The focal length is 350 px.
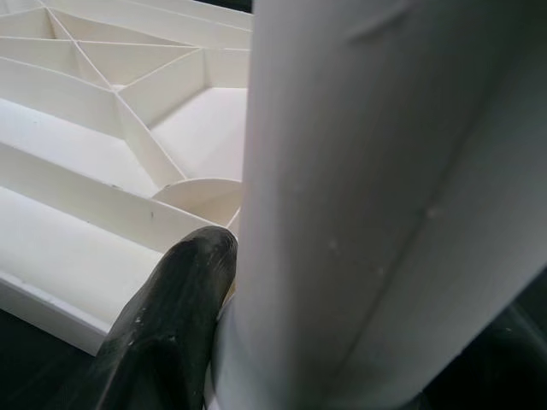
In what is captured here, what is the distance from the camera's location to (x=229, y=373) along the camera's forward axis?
0.211 feet

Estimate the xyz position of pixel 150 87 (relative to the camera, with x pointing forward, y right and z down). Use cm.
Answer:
(21.7, -7.7, -7.1)

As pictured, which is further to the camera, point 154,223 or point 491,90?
point 154,223

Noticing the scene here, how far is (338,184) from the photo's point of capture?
0.05 metres

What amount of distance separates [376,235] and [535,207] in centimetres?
2.3

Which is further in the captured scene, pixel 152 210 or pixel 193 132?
pixel 193 132

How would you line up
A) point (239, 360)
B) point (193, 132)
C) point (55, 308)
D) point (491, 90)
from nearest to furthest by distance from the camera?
point (491, 90) → point (239, 360) → point (55, 308) → point (193, 132)

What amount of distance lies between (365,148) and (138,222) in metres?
0.12

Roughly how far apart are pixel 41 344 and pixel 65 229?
0.162 feet

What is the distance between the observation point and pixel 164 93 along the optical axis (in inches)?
8.88

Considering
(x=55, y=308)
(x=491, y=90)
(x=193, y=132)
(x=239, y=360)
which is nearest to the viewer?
(x=491, y=90)

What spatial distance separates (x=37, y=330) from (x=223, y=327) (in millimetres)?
90

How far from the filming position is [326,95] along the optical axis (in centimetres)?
4.5

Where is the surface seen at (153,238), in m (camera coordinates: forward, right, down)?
(0.140, -0.049, 0.016)

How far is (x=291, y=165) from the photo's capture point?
0.163ft

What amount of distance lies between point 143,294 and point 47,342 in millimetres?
75

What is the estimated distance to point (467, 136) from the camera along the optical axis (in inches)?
1.65

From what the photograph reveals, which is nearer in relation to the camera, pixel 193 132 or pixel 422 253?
pixel 422 253

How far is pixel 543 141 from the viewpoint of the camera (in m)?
0.04

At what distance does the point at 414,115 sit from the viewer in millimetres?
42

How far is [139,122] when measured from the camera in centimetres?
18.2

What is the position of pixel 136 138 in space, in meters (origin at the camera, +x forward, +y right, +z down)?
(0.183, -0.073, -0.033)

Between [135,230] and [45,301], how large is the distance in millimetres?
43
